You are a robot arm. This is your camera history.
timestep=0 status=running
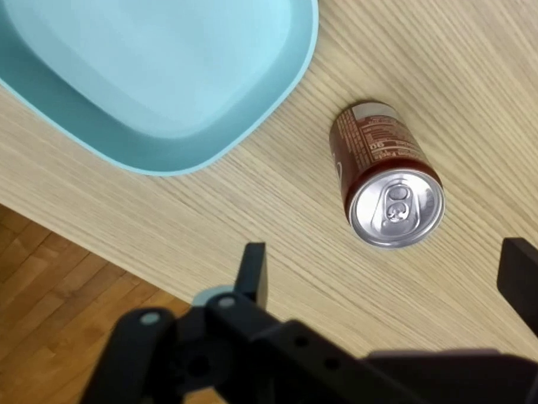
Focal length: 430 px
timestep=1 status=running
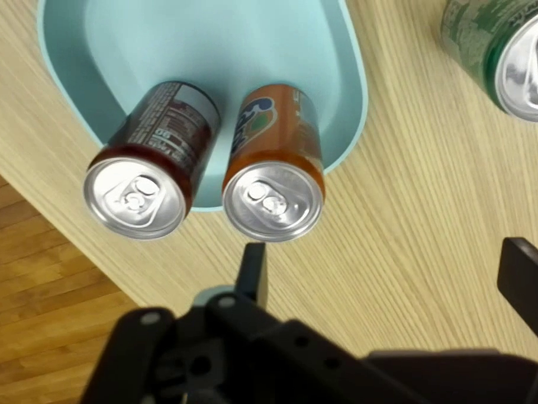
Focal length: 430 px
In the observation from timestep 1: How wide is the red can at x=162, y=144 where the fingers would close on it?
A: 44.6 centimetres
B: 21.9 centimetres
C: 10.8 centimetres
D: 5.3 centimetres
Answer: D
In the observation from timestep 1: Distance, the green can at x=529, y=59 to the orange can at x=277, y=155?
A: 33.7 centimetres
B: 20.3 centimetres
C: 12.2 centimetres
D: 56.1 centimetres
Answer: C
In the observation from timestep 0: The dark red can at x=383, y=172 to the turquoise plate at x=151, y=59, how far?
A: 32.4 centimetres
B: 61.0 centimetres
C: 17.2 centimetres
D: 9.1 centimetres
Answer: C
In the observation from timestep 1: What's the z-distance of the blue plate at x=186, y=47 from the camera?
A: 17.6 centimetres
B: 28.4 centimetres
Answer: B
